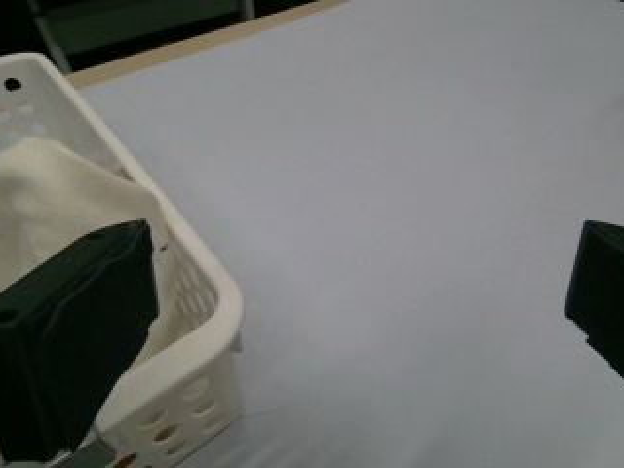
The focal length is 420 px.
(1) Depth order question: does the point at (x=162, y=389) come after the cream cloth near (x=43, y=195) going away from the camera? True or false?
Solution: false
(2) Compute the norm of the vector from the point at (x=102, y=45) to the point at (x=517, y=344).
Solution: 1900 millimetres
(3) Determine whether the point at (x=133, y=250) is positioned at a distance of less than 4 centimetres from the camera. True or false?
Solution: false
